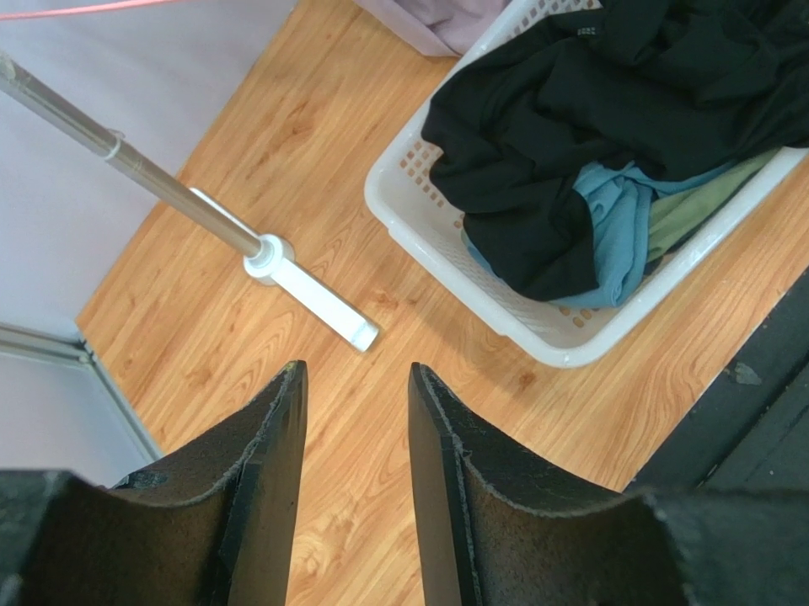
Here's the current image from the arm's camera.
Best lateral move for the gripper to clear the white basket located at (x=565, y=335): left.
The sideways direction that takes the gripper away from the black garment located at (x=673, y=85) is left.
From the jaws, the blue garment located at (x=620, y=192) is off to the right as seen in the photo.
